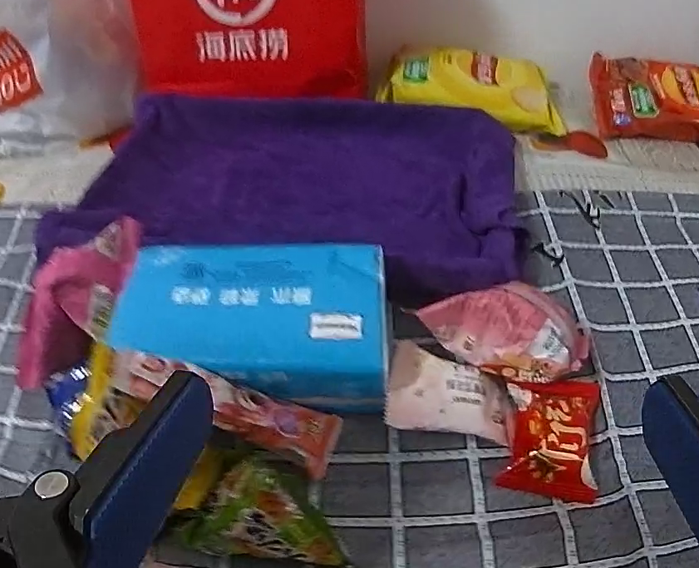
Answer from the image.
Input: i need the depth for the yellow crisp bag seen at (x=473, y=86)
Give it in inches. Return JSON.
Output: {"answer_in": 18.5}
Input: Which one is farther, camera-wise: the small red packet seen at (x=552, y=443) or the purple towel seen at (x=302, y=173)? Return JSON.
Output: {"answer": "purple towel"}
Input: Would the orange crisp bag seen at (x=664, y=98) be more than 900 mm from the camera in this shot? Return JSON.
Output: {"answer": false}
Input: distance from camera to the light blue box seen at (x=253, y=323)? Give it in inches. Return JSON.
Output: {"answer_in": 10.3}
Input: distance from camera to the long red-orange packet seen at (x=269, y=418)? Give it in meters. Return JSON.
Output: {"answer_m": 0.248}
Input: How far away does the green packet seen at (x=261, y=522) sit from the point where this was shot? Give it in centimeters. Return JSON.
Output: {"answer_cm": 20.0}
